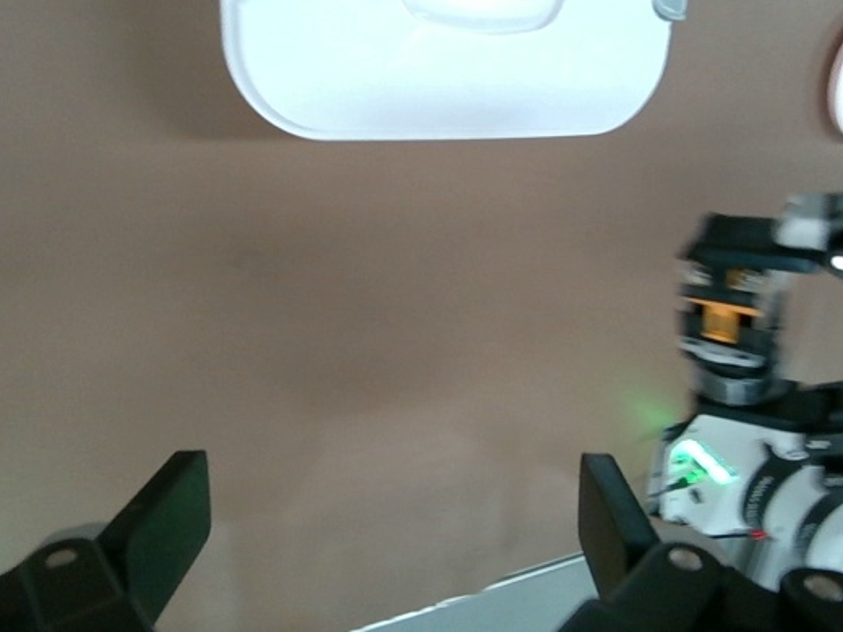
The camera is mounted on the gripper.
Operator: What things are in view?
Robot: A white rounded plastic item, black gripper fingers, and part of a robot arm with a green light are on or above a brown surface.
Operator: For this image, determine the depth of the point at (445, 17). I need it in millimetres.
Robot: 402 millimetres, roughly.
Operator: Is the target, the point at (445, 17), left or right of where the fingers are?
Robot: Pretty sure it's right.
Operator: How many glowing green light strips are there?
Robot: Just one
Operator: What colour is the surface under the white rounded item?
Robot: Brown
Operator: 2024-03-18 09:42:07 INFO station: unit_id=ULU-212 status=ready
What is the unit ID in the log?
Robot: ULU-212
